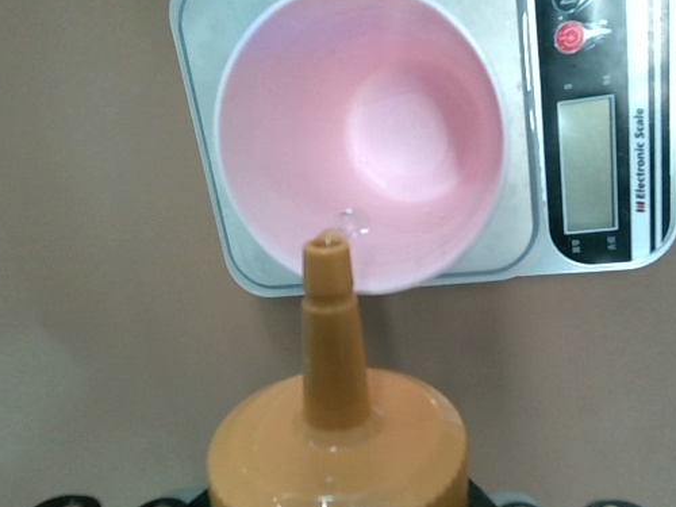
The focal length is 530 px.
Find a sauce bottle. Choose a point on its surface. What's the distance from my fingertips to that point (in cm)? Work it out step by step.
Where the fingertips would meet: pixel (358, 460), depth ≈ 16.4 cm
Sauce bottle: pixel (335, 464), depth ≈ 9.6 cm
Forward = object depth - fingertip depth = 9.6 - 16.4 = -6.8 cm
Right of the fingertips ≈ 0.0 cm
Down from the fingertips ≈ -2.4 cm
Total distance = sqrt(forward^2 + right^2 + down^2) = sqrt((-6.8)^2 + 0.0^2 + (-2.4)^2) = 7.2 cm
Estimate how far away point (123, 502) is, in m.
0.36
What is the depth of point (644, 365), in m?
0.25
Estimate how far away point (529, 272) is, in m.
0.23
